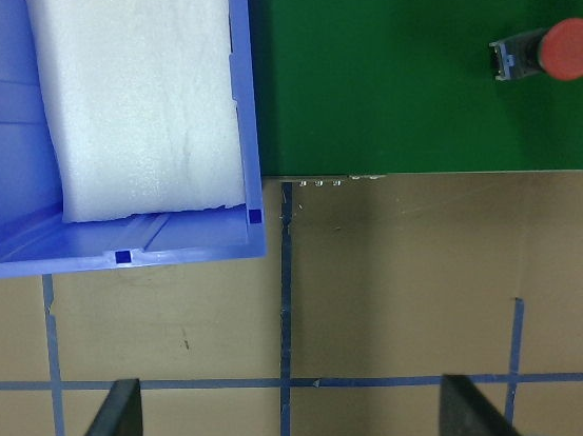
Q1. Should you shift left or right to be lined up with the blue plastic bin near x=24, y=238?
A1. left

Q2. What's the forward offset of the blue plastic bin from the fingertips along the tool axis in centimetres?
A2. 22.0 cm

